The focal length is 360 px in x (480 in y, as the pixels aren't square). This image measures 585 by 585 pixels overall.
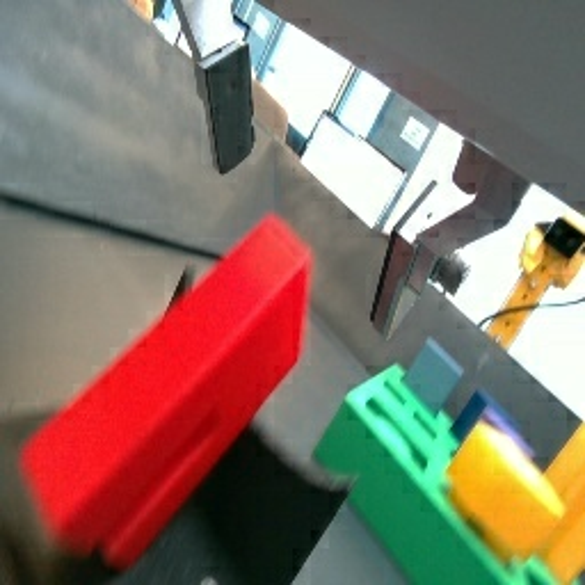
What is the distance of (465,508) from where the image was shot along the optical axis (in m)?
0.263

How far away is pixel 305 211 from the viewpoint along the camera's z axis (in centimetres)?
66.1

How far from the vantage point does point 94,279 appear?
27.9cm

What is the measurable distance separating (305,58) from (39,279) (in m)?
4.465

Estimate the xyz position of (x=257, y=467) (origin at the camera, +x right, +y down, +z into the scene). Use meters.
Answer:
(-0.014, 0.062, 0.168)

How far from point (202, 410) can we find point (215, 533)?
0.078 metres

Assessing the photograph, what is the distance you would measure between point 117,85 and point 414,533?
422mm

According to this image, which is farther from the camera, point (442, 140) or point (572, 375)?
point (442, 140)

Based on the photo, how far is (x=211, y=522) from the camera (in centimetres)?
17.8

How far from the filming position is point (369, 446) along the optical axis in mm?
284

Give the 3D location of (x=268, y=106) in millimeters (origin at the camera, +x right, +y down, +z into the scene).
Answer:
(-113, -907, 2309)

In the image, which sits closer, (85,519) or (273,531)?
(85,519)

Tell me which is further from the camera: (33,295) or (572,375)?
(572,375)

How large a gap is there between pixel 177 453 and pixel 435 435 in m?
0.326

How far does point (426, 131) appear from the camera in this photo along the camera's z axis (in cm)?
403.0

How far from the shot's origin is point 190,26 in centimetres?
13.1

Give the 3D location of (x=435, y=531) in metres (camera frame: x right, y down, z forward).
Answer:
(0.110, 0.131, 0.259)

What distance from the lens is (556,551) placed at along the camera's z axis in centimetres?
30.7

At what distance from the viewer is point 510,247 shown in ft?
8.464

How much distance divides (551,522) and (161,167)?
43.4 centimetres

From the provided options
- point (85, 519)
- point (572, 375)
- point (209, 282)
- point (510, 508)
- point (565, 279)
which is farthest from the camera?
point (572, 375)

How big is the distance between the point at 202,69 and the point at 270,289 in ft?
0.222

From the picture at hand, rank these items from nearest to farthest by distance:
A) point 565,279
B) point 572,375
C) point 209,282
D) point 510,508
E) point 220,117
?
point 209,282, point 220,117, point 510,508, point 565,279, point 572,375
